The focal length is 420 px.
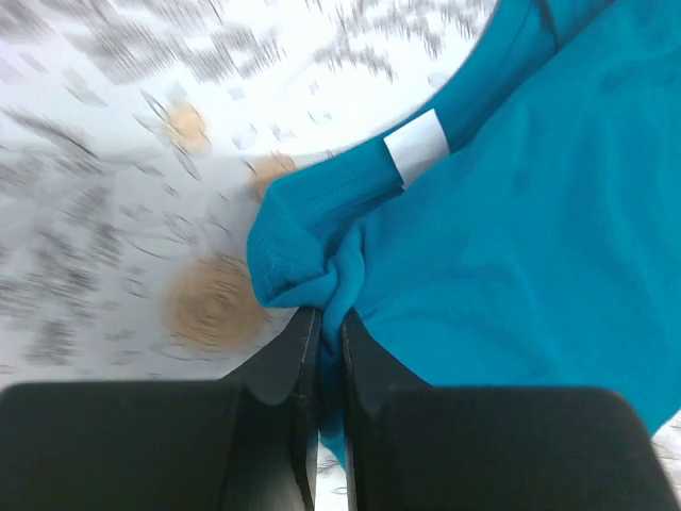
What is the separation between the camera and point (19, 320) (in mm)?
148

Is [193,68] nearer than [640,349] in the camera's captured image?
Yes

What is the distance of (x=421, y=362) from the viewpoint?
0.18 meters

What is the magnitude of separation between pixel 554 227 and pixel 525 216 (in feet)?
0.06

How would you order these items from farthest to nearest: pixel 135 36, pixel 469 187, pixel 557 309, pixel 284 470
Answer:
pixel 557 309 → pixel 469 187 → pixel 135 36 → pixel 284 470

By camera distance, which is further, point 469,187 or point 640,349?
point 640,349

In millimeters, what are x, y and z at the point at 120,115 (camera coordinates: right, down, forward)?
(-75, -51, 146)

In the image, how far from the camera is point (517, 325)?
18.8 cm

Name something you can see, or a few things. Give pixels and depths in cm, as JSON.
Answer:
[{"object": "small white label", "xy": [417, 147], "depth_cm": 17.3}]

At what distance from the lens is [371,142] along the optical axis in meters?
0.17

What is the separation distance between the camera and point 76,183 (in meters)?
0.15

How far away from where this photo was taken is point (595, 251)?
0.19m

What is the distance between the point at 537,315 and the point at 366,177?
0.10m

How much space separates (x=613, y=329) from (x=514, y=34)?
0.479 feet

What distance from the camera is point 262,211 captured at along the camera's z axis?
15.6 centimetres

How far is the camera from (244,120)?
0.16m

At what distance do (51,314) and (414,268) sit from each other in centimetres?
13.8

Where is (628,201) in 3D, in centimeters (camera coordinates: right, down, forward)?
(13.9, -2.7, 19.3)
